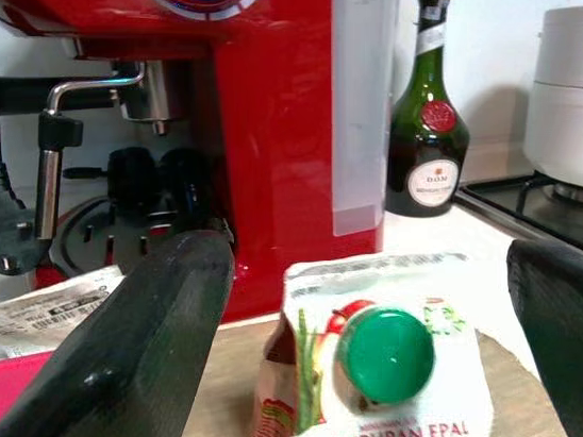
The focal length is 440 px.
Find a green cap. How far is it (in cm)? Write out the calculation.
Location: (386, 350)
Endpoints: (352, 319), (422, 389)
Size in the image = √((422 - 352)² + (389 - 319)²) = 99 px
True size ≈ 3.1 cm
Depth = focal length · true size / size in the image = 440 · 3.1 / 99 = 13.8 cm
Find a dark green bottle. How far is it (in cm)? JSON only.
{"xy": [429, 132], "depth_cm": 44.4}
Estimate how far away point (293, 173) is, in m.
0.279
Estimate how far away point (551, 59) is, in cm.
43.0
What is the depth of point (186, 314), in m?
0.073
